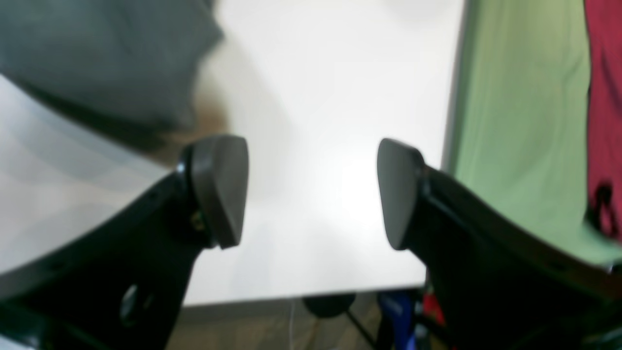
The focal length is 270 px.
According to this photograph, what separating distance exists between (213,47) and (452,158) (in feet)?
0.679

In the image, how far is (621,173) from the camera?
332 mm

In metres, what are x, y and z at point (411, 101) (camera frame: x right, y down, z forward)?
(0.082, -0.061, 0.218)

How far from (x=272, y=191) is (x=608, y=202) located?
42.2 cm

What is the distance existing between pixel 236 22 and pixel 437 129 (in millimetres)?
176

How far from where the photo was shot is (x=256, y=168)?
0.180 metres

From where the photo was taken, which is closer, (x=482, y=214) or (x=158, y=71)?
(x=482, y=214)

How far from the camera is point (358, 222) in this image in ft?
0.692

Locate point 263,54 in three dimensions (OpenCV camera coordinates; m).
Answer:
(-0.032, -0.079, 0.175)

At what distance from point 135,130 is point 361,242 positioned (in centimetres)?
17.4

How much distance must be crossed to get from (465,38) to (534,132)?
0.422ft

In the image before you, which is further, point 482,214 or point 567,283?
point 482,214

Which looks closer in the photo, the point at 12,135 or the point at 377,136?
the point at 12,135

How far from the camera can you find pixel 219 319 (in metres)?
0.856

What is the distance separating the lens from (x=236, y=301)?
185 millimetres

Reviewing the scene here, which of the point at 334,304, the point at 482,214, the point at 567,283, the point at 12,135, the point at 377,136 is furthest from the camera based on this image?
the point at 334,304

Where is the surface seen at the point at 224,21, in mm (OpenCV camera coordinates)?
(-55, -96, 166)

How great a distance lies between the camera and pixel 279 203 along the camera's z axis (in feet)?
0.616

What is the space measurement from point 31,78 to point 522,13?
0.383m

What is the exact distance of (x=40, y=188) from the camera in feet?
0.466

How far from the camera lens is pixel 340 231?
206 millimetres

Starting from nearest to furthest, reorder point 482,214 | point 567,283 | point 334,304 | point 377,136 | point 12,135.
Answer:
point 567,283 < point 482,214 < point 12,135 < point 377,136 < point 334,304

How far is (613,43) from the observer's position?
30.8 cm
